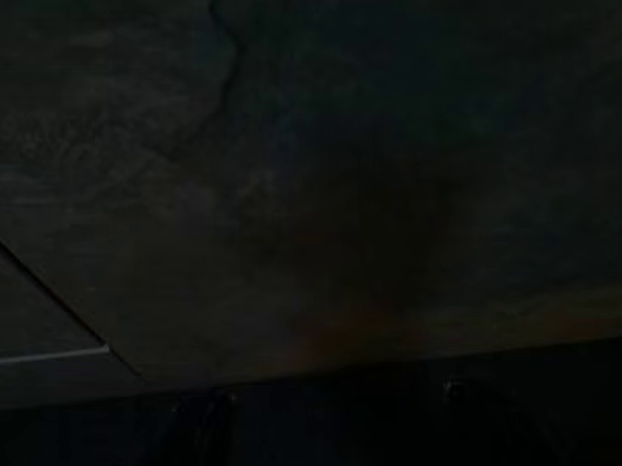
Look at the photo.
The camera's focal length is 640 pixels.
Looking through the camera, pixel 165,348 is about 382 mm away.
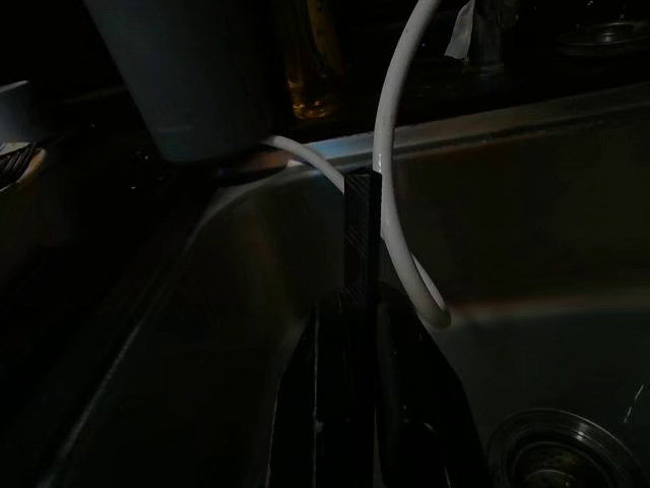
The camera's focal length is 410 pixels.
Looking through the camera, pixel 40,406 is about 161 mm away.
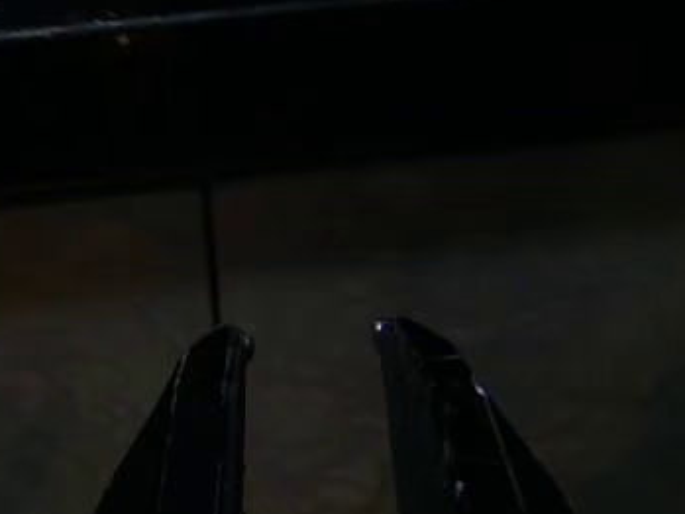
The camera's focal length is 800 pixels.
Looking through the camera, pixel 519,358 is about 324 mm away.
